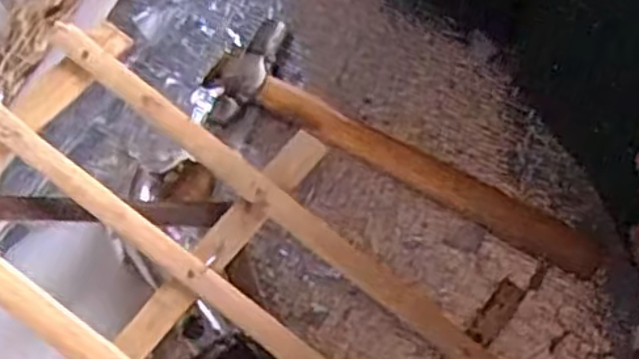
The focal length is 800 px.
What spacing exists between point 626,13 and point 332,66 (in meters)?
0.196

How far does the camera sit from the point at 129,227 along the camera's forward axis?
477 millimetres

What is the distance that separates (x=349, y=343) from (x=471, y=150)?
0.151 metres

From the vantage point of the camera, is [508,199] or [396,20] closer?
[508,199]

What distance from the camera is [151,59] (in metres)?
0.566

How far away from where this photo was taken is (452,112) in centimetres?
53.5

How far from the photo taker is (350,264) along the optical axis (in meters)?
0.480

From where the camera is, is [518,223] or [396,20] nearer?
[518,223]

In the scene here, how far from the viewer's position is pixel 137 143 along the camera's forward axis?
540 mm

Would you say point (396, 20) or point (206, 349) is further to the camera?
point (396, 20)

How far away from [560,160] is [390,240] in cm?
12.5

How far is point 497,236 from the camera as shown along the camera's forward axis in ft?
1.652

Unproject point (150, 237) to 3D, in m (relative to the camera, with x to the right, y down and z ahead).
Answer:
(-0.098, 0.034, 0.476)

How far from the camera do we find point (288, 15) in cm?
56.8

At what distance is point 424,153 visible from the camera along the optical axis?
1.668ft

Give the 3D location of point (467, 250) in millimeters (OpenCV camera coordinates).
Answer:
(95, 46, 503)

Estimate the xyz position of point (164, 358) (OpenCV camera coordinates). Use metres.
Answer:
(-0.094, 0.110, 0.497)

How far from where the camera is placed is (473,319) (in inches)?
18.99

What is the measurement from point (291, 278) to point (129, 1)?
24.2cm

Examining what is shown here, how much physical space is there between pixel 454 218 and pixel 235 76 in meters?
0.169
